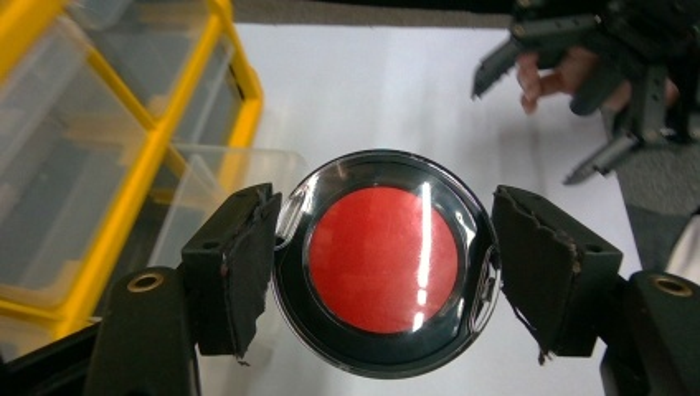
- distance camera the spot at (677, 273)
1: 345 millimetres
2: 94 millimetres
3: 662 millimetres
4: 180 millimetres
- 1
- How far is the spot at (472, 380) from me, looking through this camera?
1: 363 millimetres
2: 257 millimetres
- 2
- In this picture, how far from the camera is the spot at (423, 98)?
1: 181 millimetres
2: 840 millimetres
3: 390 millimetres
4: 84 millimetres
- 3
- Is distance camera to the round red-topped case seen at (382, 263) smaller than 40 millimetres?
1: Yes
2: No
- 2
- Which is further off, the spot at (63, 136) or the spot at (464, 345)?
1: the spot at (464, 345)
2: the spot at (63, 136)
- 2
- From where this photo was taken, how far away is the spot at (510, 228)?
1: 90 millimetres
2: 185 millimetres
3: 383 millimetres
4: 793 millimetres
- 1
